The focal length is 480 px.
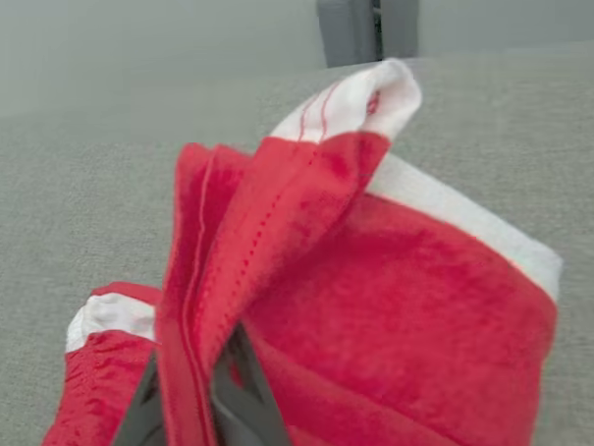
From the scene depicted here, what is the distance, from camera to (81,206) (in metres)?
0.297

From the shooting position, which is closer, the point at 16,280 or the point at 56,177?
the point at 16,280

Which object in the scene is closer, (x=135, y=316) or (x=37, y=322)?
(x=135, y=316)

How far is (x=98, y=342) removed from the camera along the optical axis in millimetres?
175

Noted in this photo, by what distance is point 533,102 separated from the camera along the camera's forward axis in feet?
0.926

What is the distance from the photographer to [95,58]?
0.738 meters

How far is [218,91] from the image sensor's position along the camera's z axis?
353 mm

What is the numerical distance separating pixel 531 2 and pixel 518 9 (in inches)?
0.51

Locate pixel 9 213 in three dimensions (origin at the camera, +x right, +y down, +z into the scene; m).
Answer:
(-0.201, -0.009, 0.312)

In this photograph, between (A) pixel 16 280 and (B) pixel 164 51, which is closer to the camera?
(A) pixel 16 280

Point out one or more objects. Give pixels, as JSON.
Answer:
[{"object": "cloth", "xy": [331, 284]}]

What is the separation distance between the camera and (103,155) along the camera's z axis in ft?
1.083

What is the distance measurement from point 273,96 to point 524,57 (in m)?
0.143

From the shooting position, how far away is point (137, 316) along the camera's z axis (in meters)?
0.182

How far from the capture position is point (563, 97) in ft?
0.921

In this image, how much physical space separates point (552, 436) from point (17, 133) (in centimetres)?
41.4

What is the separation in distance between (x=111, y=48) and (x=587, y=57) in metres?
0.625

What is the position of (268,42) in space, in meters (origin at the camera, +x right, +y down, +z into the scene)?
(-0.042, -0.241, 0.690)
